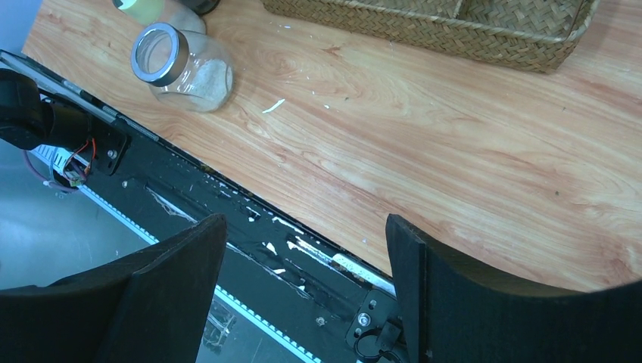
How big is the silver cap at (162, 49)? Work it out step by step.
Physical size ≈ 6.6 cm
Endpoints: (146, 82), (173, 27)
Size in pixels = √((173 - 146)² + (82 - 27)²) = 61 px
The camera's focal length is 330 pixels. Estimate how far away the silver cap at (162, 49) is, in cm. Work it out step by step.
Distance from the camera = focal length · physical size / size in pixels = 330 · 6.6 / 61 = 35.7 cm
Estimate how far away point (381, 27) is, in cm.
34.7
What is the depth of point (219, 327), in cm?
40.9
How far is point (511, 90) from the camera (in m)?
0.33
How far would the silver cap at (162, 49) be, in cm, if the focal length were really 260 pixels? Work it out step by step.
Distance from the camera = focal length · physical size / size in pixels = 260 · 6.6 / 61 = 28.1 cm
